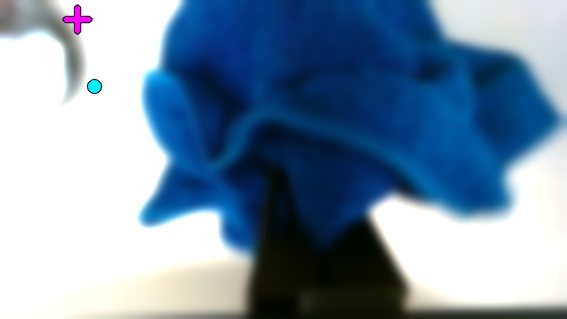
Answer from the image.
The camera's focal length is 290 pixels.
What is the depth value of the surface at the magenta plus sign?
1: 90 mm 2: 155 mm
2
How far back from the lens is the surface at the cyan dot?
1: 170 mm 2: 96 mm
1
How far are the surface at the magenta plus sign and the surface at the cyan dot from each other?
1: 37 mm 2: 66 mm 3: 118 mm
1
